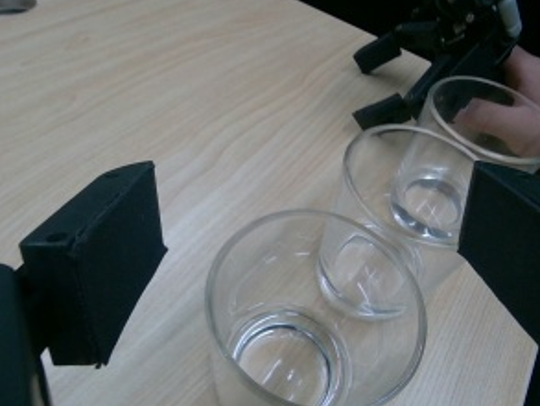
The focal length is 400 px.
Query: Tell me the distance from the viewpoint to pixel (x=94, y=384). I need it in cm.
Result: The camera is 18.5 centimeters from pixel (x=94, y=384).
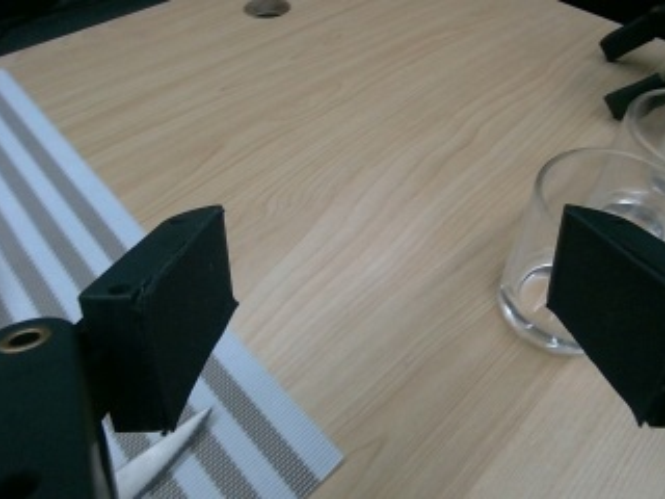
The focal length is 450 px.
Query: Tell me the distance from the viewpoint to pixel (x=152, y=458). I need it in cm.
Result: The camera is 20.4 centimeters from pixel (x=152, y=458).
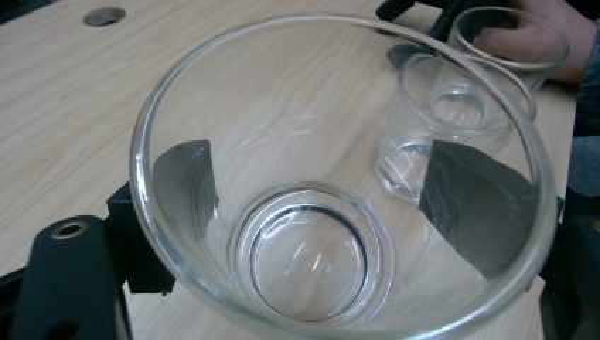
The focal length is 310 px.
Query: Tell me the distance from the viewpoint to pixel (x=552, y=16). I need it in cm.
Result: The camera is 27.4 centimeters from pixel (x=552, y=16).
